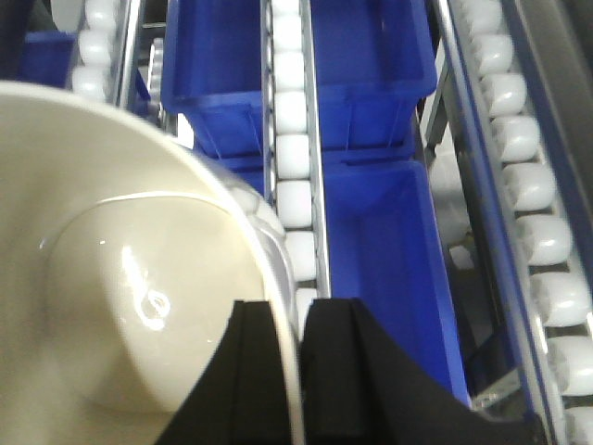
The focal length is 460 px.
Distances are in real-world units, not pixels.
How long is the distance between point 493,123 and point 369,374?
26.6cm

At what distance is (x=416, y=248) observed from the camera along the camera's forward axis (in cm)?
70.1

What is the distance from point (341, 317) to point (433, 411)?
3.5cm

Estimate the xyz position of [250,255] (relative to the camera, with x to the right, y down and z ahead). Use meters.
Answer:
(-0.018, 0.019, 0.174)

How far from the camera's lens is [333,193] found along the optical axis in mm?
748

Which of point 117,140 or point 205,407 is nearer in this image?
point 205,407

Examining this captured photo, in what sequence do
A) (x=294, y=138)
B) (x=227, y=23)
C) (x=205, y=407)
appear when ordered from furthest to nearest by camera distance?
(x=227, y=23)
(x=294, y=138)
(x=205, y=407)

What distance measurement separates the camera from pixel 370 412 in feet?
0.266

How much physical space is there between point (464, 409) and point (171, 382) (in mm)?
137

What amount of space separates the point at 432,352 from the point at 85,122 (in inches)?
24.44

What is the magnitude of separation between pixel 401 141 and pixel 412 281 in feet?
0.722

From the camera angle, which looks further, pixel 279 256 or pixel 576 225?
pixel 576 225

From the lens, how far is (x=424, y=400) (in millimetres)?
76

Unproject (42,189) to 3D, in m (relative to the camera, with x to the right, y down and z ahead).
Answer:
(-0.088, -0.006, 0.161)

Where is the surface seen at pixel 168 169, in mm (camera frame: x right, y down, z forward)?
(-43, -12, 156)

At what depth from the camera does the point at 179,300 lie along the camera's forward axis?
0.602 feet

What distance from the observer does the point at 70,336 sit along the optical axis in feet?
0.602

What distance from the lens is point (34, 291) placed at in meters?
0.178

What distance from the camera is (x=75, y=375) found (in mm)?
181

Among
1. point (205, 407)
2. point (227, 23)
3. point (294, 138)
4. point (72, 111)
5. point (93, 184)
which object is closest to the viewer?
point (205, 407)

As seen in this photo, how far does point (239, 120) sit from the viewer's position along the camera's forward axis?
61.6 centimetres

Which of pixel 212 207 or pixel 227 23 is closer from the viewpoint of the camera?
pixel 212 207

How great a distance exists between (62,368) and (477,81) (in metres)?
0.301
